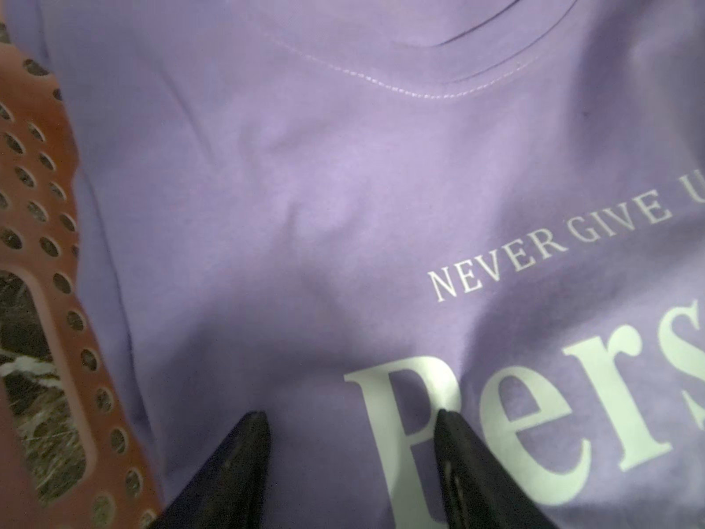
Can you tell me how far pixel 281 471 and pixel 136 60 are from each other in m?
0.142

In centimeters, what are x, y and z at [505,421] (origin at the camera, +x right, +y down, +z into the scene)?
(4.9, 4.7, 9.6)

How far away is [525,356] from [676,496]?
52 millimetres

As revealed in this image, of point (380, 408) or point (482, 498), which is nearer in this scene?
point (482, 498)

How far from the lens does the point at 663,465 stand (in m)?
0.089

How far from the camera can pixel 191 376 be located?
0.097 metres

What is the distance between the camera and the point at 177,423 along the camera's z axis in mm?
96

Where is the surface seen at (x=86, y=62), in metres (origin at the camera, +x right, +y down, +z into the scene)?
(-0.097, -0.069, 0.106)

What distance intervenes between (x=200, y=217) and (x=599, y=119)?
14.6 centimetres

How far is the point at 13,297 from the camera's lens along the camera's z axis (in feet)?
0.473

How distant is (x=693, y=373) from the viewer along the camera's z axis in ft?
0.304

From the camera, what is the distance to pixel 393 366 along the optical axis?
99mm

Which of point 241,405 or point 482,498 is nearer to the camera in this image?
point 482,498

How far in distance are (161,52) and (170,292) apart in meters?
0.082

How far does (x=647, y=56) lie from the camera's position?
0.106 metres

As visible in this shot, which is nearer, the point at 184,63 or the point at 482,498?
the point at 482,498

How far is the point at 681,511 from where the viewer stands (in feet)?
0.287

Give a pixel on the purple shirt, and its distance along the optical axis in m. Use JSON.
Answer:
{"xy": [302, 206], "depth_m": 0.102}
